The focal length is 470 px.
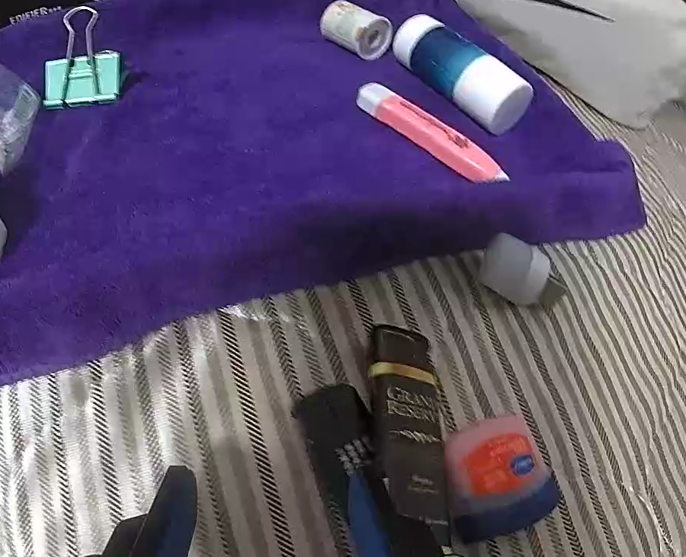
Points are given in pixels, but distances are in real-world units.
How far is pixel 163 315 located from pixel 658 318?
22.5cm

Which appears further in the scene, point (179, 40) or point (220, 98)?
point (179, 40)

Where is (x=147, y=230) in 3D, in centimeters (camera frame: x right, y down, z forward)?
(-7.2, -2.0, 16.5)

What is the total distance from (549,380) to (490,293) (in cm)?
4.1

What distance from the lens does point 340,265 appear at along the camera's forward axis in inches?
6.32

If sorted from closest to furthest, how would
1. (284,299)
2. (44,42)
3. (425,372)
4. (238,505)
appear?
1. (238,505)
2. (425,372)
3. (284,299)
4. (44,42)

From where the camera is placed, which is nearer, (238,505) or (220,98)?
(238,505)

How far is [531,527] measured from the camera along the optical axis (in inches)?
5.17

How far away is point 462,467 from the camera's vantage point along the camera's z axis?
0.401ft

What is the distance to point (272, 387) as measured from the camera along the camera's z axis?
0.474 ft

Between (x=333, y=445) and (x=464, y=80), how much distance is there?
18.8 centimetres

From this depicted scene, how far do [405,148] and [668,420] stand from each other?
0.566 feet

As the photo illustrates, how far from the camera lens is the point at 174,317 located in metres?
0.14

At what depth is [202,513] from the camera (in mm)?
118

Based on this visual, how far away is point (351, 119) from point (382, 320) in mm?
108

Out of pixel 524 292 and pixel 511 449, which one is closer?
pixel 511 449

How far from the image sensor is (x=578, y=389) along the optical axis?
0.543ft

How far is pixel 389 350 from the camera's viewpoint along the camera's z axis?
0.14 meters

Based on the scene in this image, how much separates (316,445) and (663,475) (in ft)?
0.49

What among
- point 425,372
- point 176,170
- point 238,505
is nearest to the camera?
point 238,505

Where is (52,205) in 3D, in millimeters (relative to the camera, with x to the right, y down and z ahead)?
(-117, -35, 165)

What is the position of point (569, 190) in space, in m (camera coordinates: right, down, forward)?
(0.093, -0.039, 0.175)

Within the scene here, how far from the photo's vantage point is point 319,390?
0.454 feet
